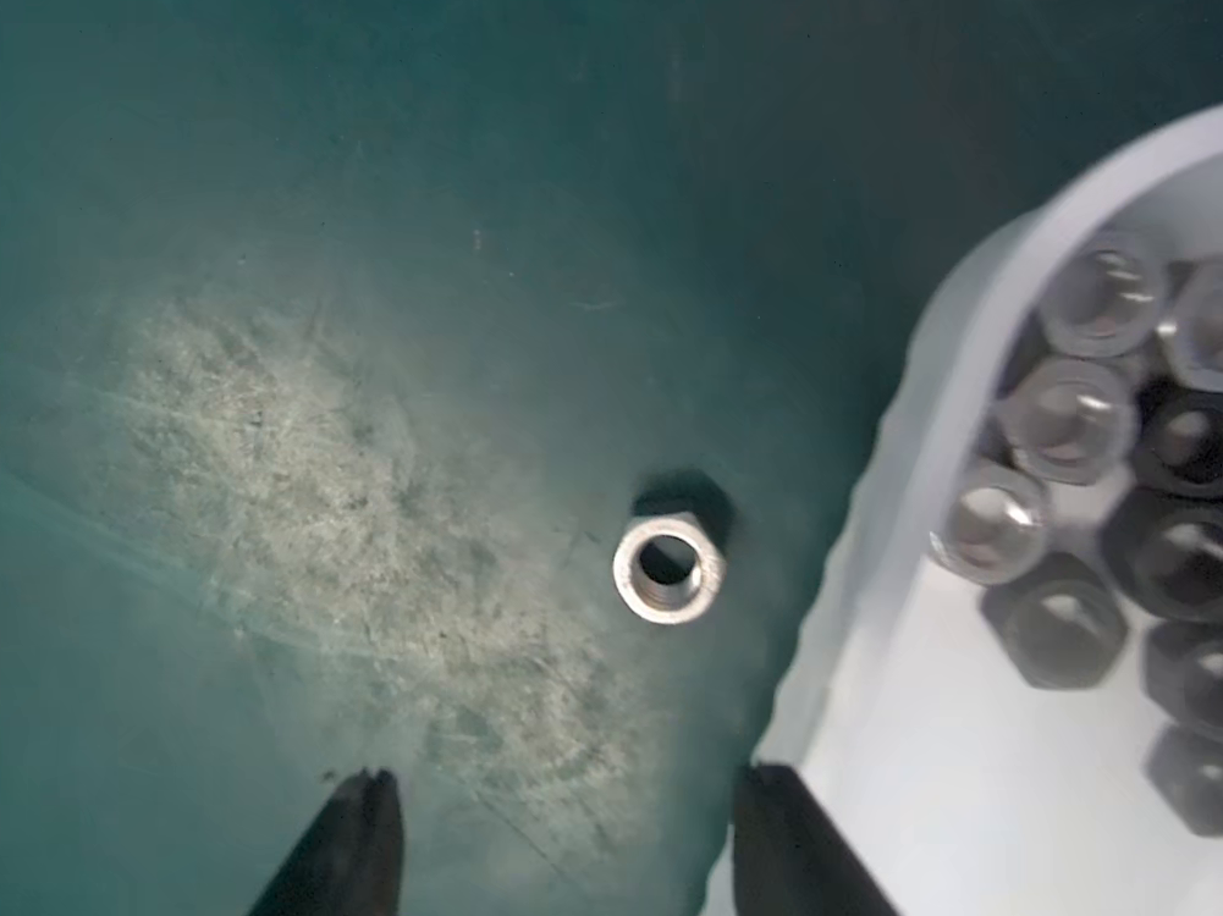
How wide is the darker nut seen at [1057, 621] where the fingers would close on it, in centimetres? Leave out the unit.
2.5
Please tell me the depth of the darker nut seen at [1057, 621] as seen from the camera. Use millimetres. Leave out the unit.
177
